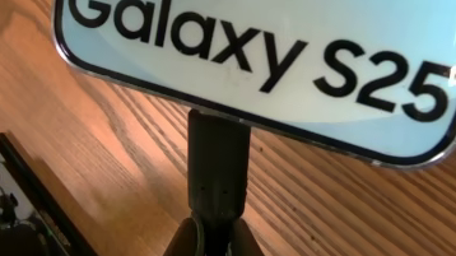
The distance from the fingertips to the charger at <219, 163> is 2.2 cm.
